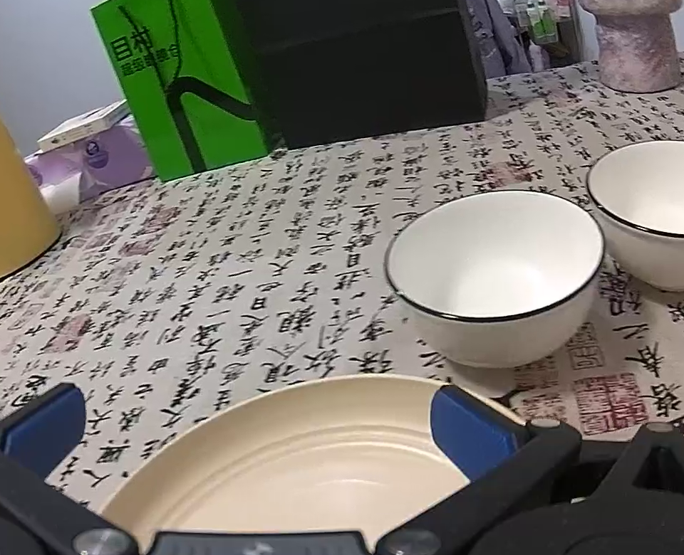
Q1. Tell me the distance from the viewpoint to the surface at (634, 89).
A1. approx. 21.3 inches

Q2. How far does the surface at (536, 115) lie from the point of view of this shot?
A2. approx. 22.1 inches

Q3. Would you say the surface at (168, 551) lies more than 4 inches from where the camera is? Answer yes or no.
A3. no

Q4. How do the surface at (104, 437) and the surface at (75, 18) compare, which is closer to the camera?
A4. the surface at (104, 437)

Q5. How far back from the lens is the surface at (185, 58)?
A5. approx. 24.7 inches

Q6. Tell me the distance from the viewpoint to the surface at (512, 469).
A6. approx. 3.0 inches

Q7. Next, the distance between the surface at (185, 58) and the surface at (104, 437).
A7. approx. 19.9 inches

